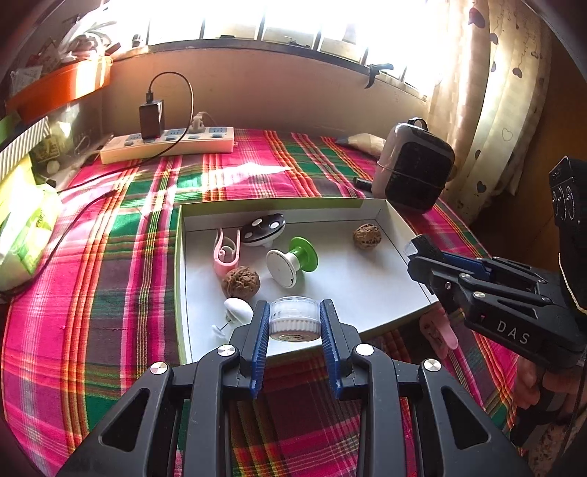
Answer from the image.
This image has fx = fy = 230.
more distant of the surface at 479,167 / the surface at 206,226 - The surface at 479,167
est. distance the surface at 187,143 to the surface at 457,294 - 0.398 meters
the surface at 319,58 z distance from camera - 0.401 meters
depth order the surface at 175,146 vs the surface at 309,370 - farther - The surface at 175,146
the surface at 187,143 camera depth - 0.314 meters
camera range to the surface at 457,294 - 0.110 meters
distance the surface at 206,226 to the surface at 479,167 - 0.942 meters
